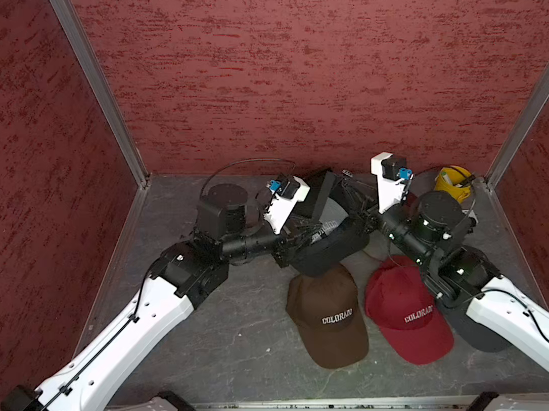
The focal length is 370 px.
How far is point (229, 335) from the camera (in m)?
0.896
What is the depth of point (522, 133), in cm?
109.6
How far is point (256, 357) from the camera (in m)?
0.862
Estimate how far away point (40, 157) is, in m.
0.785
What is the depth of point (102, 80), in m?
0.982
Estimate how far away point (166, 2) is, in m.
0.836
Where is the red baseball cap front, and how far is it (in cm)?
(403, 308), 85.6 cm
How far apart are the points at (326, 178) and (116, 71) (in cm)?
70.9
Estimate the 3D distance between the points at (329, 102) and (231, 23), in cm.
32.8
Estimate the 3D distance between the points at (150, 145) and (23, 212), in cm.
49.1
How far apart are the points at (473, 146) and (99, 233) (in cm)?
115.7
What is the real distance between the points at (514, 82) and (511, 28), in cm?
16.2
